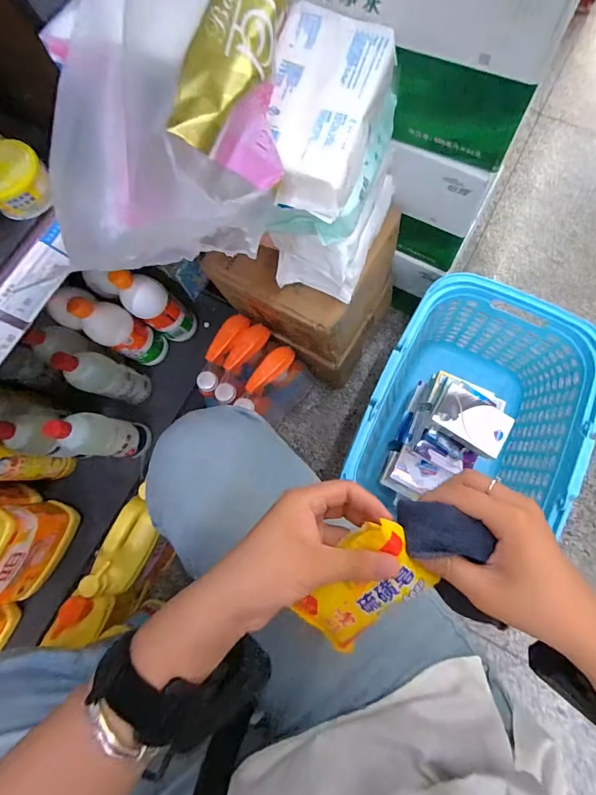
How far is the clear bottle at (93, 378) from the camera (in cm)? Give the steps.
Edges: (48, 361), (151, 388)
Physical size ≈ 18.6 cm
Size in pixels = √((151 − 48)² + (388 − 361)²) = 106 px
Focal length ≈ 400 px
Depth = focal length × physical size / size in pixels = 400 × 18.6 / 106 = 70.2 cm
